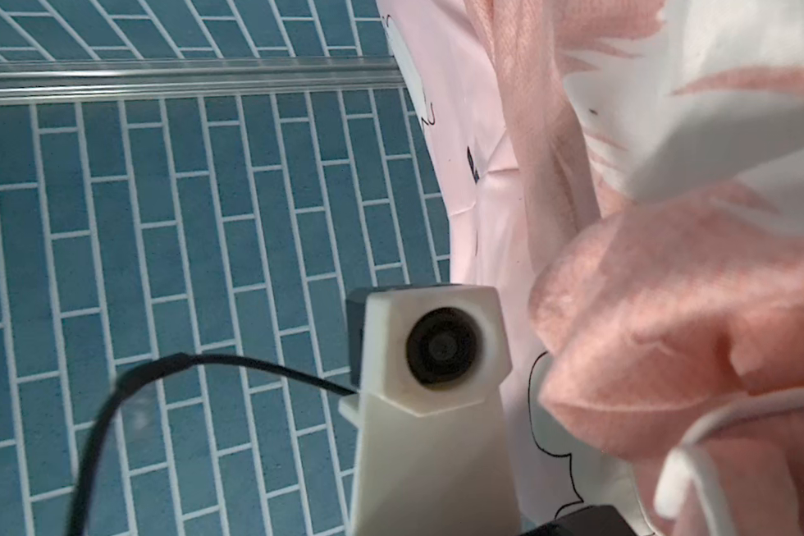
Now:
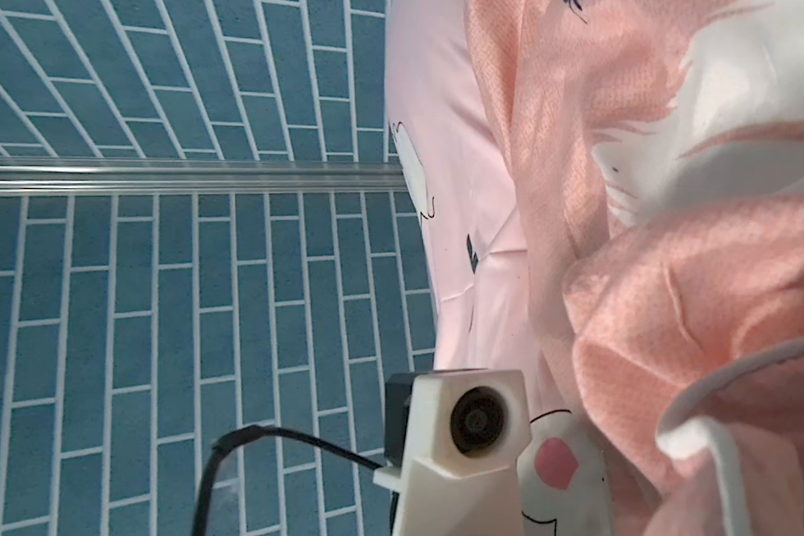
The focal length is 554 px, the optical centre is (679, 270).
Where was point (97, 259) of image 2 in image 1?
[114, 169]
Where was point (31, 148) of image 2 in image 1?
[26, 51]
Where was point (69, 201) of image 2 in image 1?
[77, 108]
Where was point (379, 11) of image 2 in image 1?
out of view
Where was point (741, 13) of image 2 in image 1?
out of view
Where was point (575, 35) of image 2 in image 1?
out of view
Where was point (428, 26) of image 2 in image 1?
out of view
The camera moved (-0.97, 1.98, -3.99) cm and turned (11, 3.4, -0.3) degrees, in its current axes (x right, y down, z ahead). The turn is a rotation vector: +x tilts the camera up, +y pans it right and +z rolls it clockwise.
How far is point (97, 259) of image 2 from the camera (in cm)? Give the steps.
In image 1: (114, 169)
Lens distortion: small
Without the rotation = (114, 169) rotated by (-11, -3.4, 0.3) degrees = (54, 270)
Shift in x = 54 - 97 = -43 px
Pixels from centre = 54 - 679 = -625 px
Depth = (focal length × move right - pixels from centre × move ahead) / shift = (554 × (-0.97) - (-625) × (-3.99)) / (-43) = (-537.38 - 2493.75) / (-43) = -3031.13 / (-43) = 70.5 cm
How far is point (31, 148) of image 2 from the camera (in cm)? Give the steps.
In image 1: (26, 51)
Lens distortion: small, but non-square pixels can throw off triangulation
Depth by eye ≈ 67.4 cm
